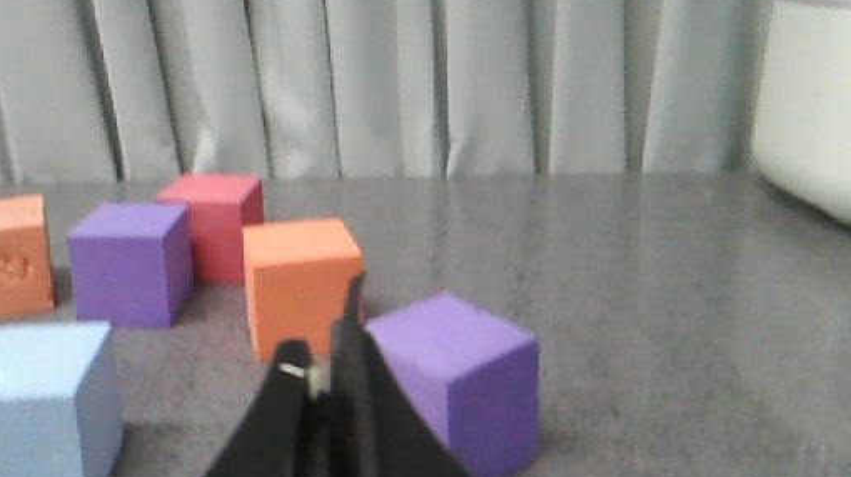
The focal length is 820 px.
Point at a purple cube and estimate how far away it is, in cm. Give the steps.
Location: (463, 364)
Endpoints: (431, 297), (526, 463)
Size in the image = sqrt((526 - 431)**2 + (463 - 297)**2) = 191 px
Actual size ~ 8.2 cm
Depth = focal length * actual size / size in the image = 820 * 8.2 / 191 = 35.2 cm
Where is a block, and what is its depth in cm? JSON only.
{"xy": [22, 414], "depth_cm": 32.5}
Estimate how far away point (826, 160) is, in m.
0.601
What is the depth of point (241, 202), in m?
0.552
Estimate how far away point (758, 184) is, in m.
0.743
